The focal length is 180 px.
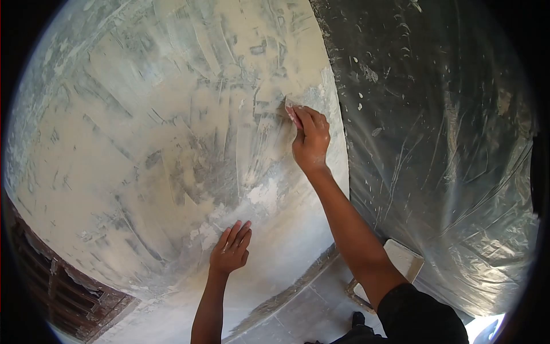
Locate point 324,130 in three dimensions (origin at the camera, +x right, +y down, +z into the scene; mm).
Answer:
(101, -93, 336)

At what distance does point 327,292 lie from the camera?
1.125m

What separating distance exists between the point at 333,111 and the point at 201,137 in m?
0.383

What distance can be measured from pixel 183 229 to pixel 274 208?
26.1 centimetres

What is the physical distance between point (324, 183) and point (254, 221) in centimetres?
24.0

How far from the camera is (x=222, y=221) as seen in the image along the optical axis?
1.363ft

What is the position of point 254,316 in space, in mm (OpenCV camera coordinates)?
(-138, 985, 938)

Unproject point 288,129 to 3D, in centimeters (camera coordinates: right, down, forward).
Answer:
(3.2, -11.3, 41.3)

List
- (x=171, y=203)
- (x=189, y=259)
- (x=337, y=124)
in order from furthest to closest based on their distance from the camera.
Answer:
(x=337, y=124) → (x=189, y=259) → (x=171, y=203)

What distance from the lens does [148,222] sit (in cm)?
29.0

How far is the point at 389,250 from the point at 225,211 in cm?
90.7

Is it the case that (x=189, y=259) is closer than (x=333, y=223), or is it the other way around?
(x=333, y=223)

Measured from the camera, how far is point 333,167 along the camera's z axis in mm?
606

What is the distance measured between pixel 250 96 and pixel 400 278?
1.453ft

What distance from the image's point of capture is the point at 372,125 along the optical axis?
438mm

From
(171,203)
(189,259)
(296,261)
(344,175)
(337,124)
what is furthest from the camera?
(296,261)

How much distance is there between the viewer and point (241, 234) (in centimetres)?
45.0

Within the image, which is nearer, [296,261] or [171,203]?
[171,203]

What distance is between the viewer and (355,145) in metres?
0.563

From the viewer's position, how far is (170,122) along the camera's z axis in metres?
0.252

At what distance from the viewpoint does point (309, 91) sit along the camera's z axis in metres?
0.397

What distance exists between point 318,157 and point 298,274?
2.873 ft

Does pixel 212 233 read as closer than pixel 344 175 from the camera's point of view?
Yes
